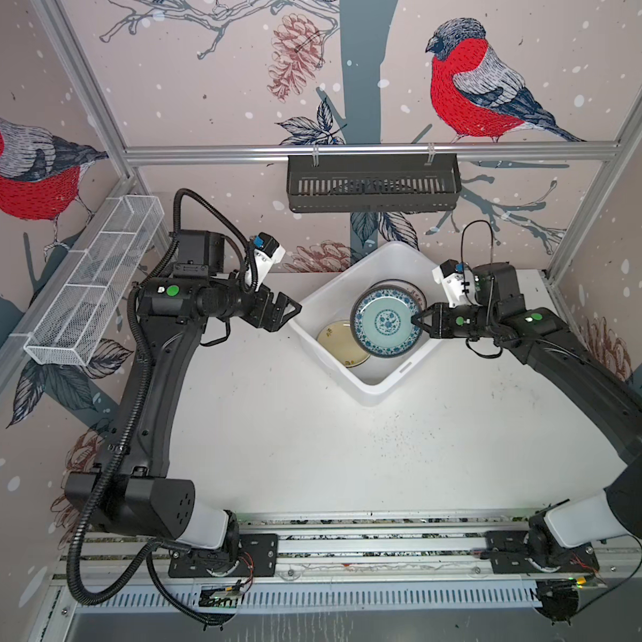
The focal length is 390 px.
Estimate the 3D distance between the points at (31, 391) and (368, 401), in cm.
67.1
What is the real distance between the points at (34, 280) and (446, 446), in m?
0.899
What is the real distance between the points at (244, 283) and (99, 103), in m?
0.583
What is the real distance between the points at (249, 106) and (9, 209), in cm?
51.2
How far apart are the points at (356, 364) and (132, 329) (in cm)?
61.4
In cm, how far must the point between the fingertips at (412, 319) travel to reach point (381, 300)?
7.5
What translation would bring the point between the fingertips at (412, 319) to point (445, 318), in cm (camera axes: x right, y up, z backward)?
4.5, 0.4, 9.4
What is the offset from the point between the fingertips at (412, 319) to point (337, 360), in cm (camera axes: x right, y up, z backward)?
-15.7, -9.4, -7.0
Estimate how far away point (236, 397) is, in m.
0.978
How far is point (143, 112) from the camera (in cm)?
89.3
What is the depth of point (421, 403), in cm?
96.1
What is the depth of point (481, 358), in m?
0.693
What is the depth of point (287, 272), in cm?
126.7
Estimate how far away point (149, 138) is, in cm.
93.9
